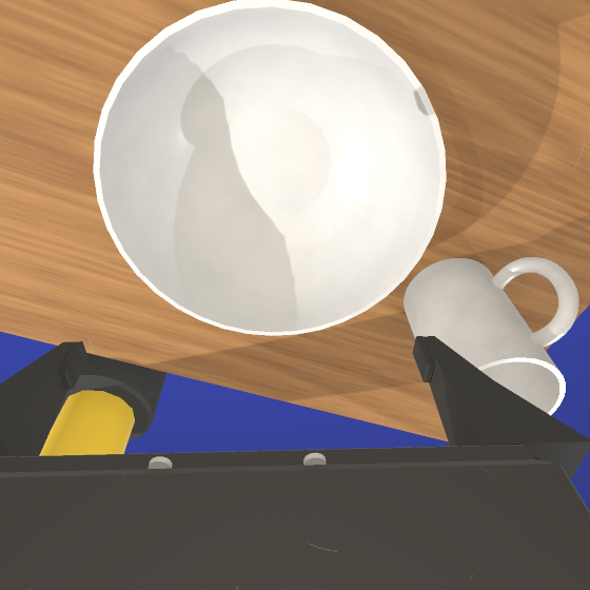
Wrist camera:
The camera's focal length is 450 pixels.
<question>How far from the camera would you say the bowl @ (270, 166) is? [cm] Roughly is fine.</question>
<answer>28 cm</answer>
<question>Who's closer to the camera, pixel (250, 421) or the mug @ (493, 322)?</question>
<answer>The mug @ (493, 322)</answer>
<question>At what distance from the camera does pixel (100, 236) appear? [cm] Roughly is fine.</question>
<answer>31 cm</answer>
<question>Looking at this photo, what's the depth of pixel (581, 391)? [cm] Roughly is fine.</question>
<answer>156 cm</answer>
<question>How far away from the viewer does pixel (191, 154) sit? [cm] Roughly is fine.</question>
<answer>27 cm</answer>
